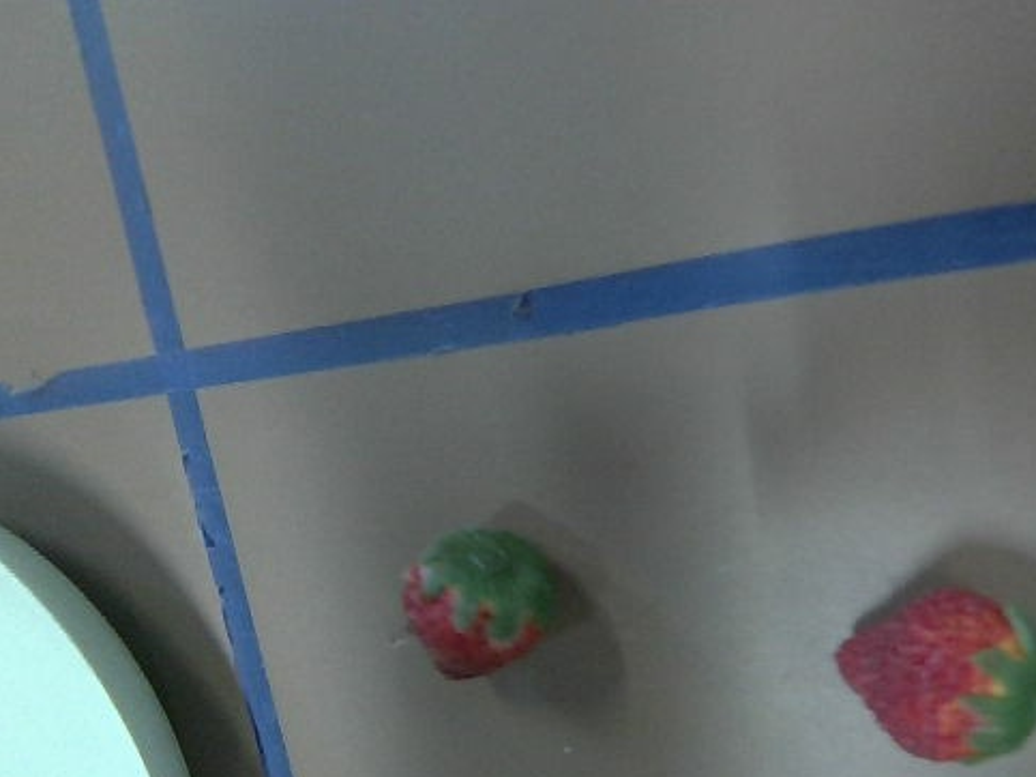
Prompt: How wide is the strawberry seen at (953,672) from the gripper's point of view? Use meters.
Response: 0.03 m

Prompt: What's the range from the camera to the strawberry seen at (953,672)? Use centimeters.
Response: 17 cm

